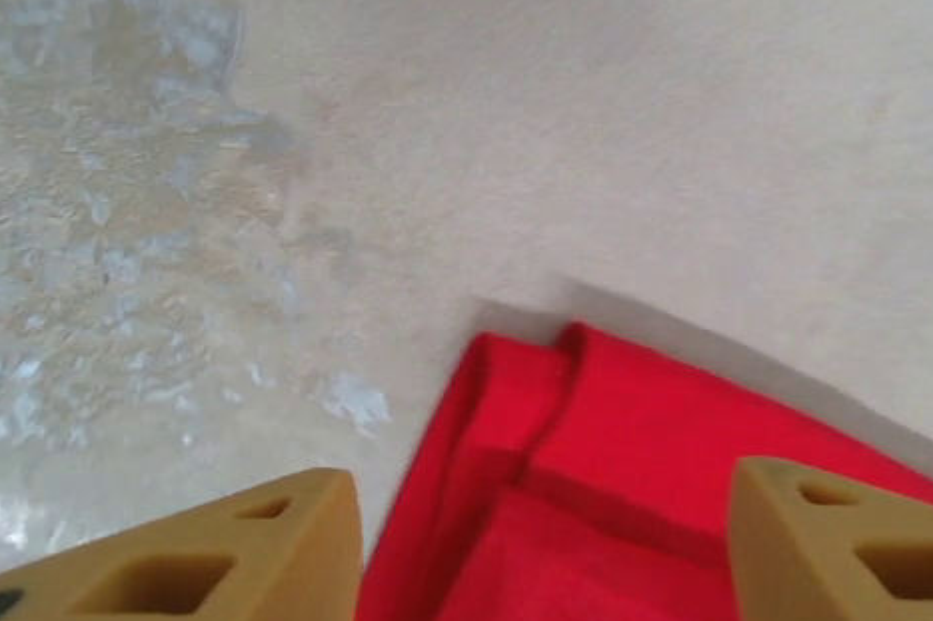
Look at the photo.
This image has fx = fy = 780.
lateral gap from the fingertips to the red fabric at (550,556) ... right by 3 millimeters
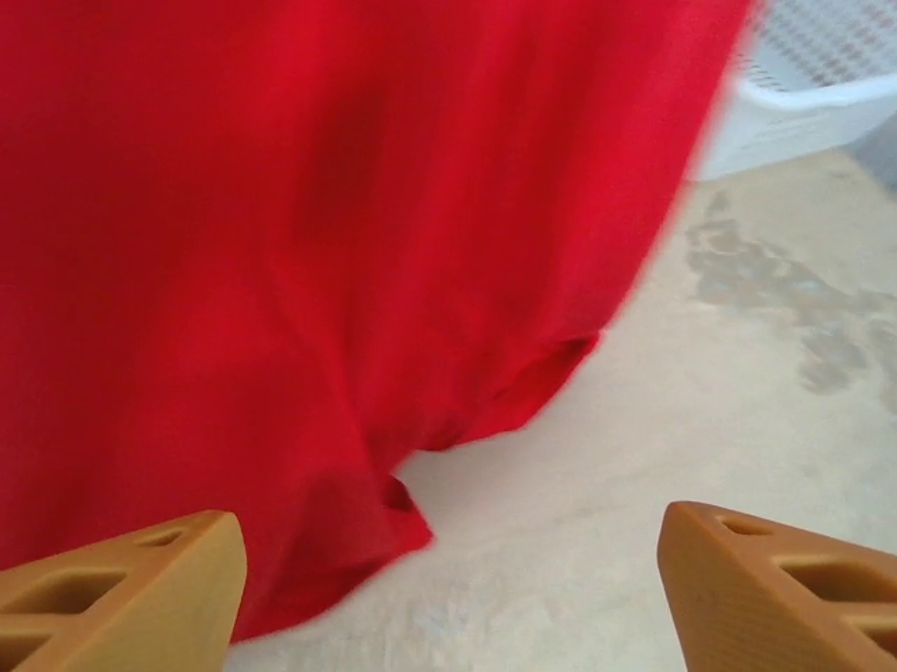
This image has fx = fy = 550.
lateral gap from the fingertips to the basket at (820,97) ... right by 224 millimeters
